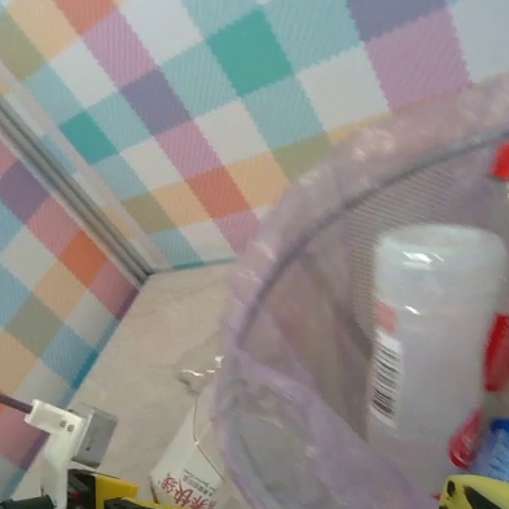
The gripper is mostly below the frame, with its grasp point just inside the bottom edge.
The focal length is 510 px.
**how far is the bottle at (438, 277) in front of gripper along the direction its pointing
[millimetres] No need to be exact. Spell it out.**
One hundred thirty-five millimetres

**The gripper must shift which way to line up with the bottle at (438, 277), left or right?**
Right

